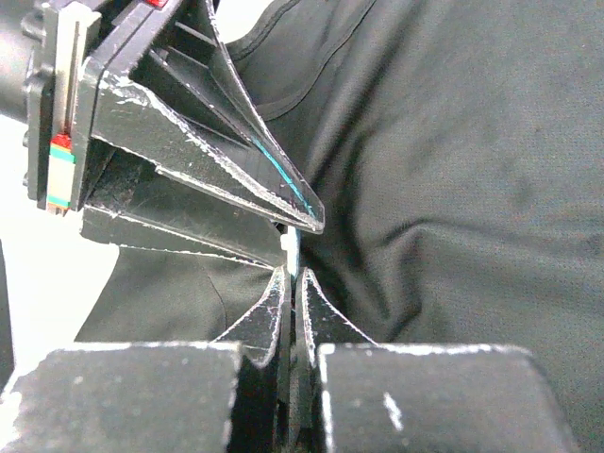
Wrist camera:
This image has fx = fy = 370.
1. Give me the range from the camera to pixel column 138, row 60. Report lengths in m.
Depth: 0.106 meters.
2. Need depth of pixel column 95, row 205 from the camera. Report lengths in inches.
Approximately 5.3 inches.
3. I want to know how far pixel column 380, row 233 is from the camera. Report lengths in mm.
I'd estimate 177 millimeters.
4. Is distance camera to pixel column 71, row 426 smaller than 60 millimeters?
Yes
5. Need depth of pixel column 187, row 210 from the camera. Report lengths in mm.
Depth: 145 millimeters.
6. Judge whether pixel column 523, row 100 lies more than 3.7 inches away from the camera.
Yes
